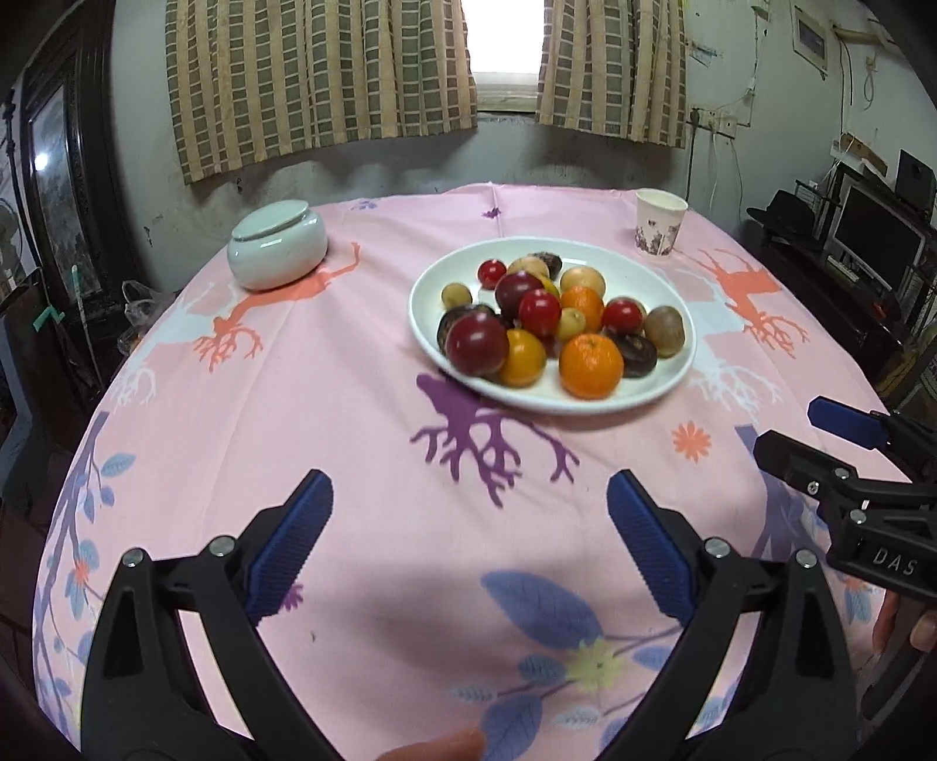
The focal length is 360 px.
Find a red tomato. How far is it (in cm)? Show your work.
Location: (541, 310)
Edges: (529, 332), (548, 293)
Apparent span = sqrt((548 - 529)^2 + (332 - 293)^2) = 43 px
Real span: about 3.0 cm
Distance from the camera = focal length * real span / apparent span = 360 * 3.0 / 43 = 25.1 cm
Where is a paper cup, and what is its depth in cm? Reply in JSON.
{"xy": [662, 209], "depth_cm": 35.7}
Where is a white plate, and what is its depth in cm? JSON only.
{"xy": [626, 278], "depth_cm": 35.1}
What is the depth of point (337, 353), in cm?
29.9
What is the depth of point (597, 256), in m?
0.371
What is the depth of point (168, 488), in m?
0.191
